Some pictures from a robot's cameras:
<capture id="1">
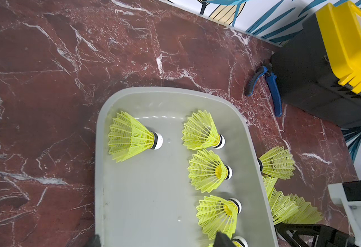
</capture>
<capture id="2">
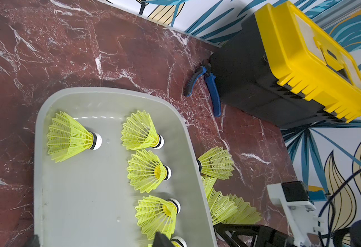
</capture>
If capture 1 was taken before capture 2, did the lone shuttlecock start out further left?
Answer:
no
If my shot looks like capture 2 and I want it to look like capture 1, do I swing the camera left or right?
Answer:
left
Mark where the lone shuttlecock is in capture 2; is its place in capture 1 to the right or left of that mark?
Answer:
right
